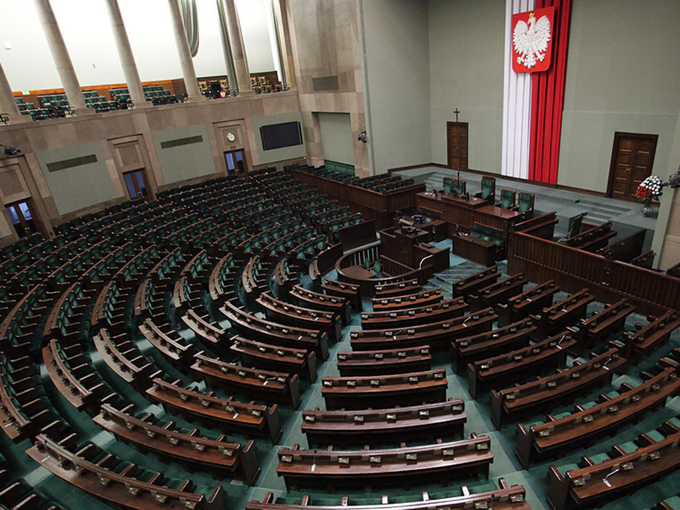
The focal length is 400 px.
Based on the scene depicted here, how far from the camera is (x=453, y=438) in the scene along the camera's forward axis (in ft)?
14.2

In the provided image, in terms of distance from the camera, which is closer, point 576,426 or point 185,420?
point 576,426

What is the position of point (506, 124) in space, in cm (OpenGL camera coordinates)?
(568, 443, -1323)

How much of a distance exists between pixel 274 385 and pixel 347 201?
31.8 feet

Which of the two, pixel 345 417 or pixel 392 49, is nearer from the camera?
pixel 345 417

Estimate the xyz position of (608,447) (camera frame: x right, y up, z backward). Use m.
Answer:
(2.89, -2.06, -4.08)

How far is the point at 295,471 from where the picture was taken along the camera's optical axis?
12.6 feet

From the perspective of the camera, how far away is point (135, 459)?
15.8 feet

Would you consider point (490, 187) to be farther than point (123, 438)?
Yes

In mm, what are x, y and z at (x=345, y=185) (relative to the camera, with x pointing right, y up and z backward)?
(238, 2387, -13819)

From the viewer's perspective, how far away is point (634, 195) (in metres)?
10.1

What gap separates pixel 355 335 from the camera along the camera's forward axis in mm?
5779

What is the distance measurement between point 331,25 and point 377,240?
924 centimetres

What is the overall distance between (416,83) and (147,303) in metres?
13.0

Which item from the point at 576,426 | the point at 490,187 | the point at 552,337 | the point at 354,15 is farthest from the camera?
the point at 354,15

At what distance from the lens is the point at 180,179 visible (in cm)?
1667

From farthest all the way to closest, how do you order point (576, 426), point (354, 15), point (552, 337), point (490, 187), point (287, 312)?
point (354, 15), point (490, 187), point (287, 312), point (552, 337), point (576, 426)

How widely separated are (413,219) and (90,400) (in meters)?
7.86

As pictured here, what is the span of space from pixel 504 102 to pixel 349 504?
1313cm

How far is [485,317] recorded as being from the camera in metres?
5.85

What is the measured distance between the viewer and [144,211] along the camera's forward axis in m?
13.2

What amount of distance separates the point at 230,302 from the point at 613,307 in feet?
20.2

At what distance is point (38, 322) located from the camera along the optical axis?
713 centimetres
